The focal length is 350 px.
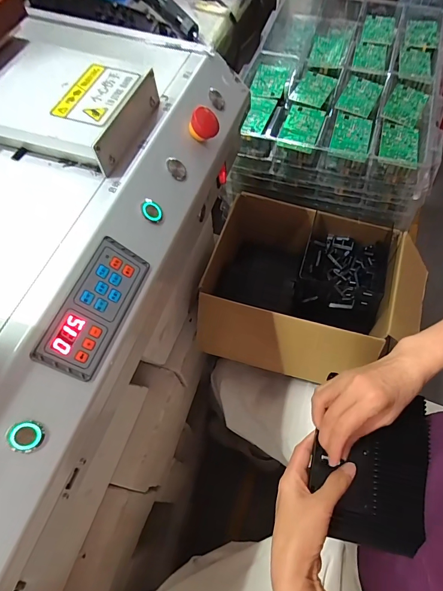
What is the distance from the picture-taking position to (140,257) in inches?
13.20

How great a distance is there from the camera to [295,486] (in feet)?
1.065

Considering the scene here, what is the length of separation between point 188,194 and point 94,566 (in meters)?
0.514

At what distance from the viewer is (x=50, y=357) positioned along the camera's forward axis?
27.0 centimetres

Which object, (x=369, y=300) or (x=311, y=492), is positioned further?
(x=369, y=300)

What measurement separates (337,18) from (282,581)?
100.0 centimetres

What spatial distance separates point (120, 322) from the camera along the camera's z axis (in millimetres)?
308

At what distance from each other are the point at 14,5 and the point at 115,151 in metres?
0.173

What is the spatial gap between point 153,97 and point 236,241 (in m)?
0.372

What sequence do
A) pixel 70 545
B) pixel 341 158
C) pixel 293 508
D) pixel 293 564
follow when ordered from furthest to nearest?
1. pixel 341 158
2. pixel 70 545
3. pixel 293 508
4. pixel 293 564

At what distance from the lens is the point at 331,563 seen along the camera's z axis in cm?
41.6

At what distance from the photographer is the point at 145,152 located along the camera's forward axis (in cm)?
36.9

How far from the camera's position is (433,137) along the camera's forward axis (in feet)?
1.902

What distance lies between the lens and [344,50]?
2.428 ft

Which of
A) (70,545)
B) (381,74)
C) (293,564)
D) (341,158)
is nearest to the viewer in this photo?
(293,564)

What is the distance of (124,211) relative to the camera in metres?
0.342

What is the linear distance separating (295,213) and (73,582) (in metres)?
0.673

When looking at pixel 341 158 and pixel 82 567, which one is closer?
pixel 82 567

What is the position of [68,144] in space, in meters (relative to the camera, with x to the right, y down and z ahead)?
(-0.121, -0.118, 0.336)

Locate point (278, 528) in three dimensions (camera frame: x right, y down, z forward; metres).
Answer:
(0.054, 0.222, 0.297)

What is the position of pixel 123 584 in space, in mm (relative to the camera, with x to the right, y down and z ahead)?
(-181, 541, 607)

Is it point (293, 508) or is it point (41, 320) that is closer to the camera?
point (41, 320)

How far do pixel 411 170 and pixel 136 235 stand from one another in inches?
17.58
